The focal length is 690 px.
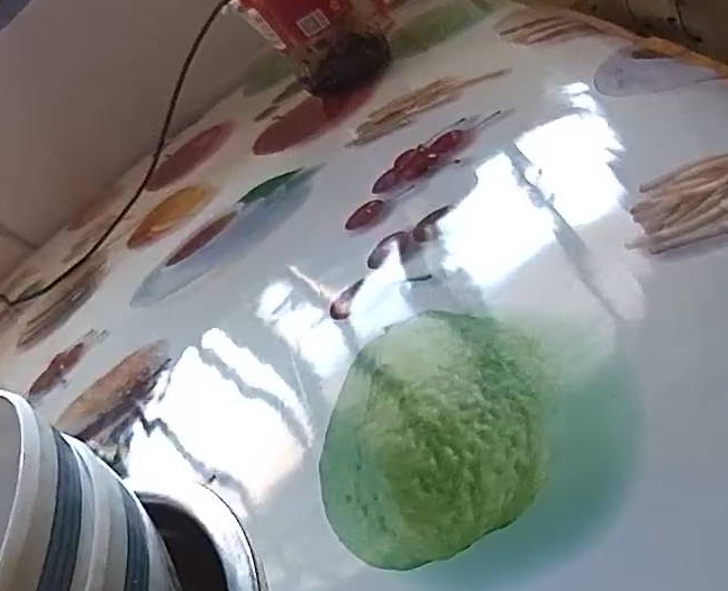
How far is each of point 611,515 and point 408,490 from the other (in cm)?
5.6

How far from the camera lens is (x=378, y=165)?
32.8 cm

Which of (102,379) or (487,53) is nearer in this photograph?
(102,379)

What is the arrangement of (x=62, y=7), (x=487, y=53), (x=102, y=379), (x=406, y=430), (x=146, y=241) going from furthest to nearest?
(x=62, y=7) → (x=146, y=241) → (x=487, y=53) → (x=102, y=379) → (x=406, y=430)

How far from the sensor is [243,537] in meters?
0.136

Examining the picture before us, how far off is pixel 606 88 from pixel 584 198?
73 mm

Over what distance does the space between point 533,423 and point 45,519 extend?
117 mm

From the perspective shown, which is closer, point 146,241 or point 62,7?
point 146,241

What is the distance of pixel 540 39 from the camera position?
0.334 meters

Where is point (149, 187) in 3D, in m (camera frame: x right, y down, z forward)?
(-0.175, -0.097, 0.564)

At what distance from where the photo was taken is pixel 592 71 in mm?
281

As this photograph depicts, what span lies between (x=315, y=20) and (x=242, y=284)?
19.8cm

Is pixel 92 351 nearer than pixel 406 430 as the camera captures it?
No

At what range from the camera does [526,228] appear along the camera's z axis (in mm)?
227

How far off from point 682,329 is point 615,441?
0.120ft

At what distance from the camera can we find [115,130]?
646 mm

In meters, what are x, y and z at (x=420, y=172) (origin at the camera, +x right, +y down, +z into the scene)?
(0.025, -0.054, 0.298)

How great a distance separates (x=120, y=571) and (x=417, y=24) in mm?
454

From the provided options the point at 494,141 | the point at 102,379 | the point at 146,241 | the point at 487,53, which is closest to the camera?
the point at 494,141

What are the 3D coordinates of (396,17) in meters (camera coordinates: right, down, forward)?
(0.033, -0.223, 0.520)

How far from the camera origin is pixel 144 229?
1.560 feet

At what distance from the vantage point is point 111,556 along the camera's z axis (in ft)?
0.337

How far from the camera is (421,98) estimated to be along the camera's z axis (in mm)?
363
